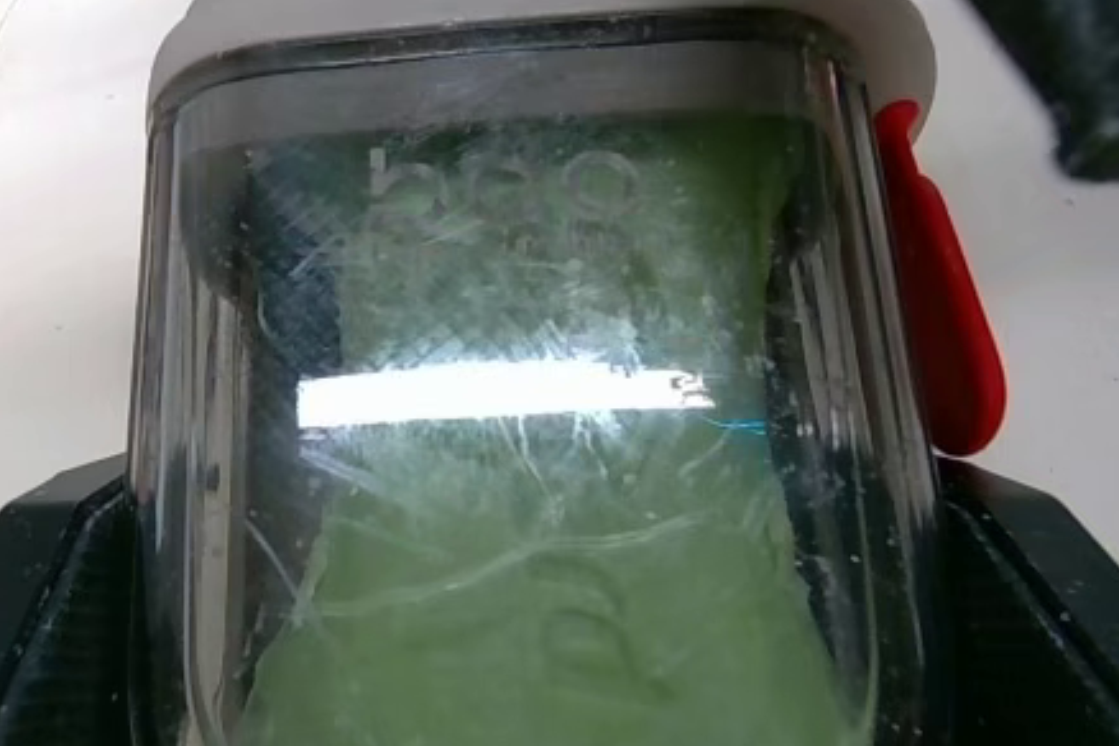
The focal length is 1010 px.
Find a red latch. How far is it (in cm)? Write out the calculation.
Position in the image: (941, 318)
Edge pixels: (900, 104), (978, 453)
Apparent size = √((978 − 900)² + (453 − 104)²) = 358 px
True size ≈ 3.2 cm
Depth = focal length × true size ÷ apparent size = 1010 × 3.2 ÷ 358 = 9.0 cm
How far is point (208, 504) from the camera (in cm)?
7.6
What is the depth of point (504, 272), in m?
0.078
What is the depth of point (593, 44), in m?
0.080
